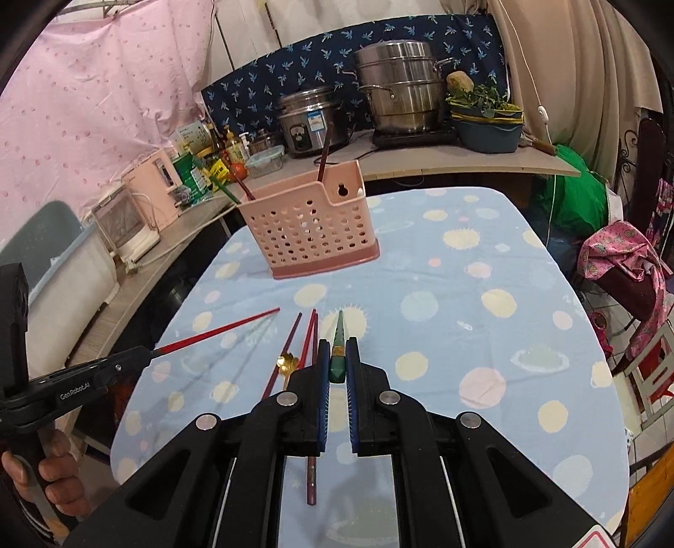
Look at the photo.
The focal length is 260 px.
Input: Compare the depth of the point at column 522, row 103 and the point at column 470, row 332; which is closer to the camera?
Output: point at column 470, row 332
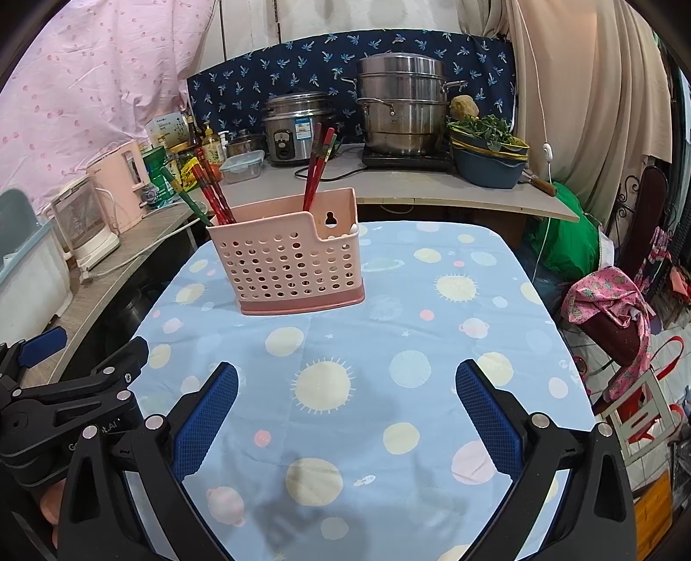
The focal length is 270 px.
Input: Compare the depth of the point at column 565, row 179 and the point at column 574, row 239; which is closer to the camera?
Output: point at column 574, row 239
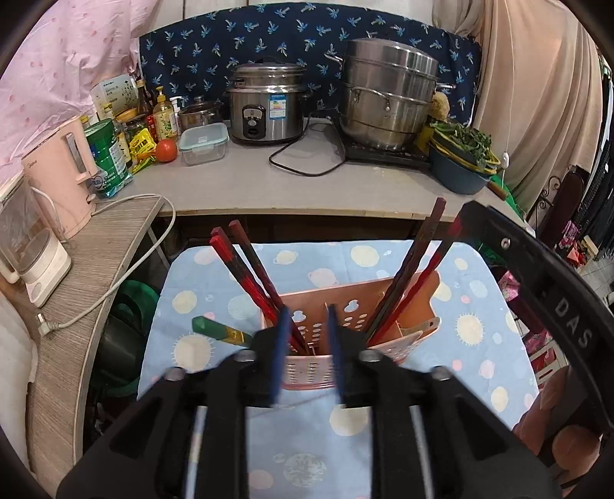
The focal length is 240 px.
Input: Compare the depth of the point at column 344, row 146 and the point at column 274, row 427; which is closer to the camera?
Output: point at column 274, row 427
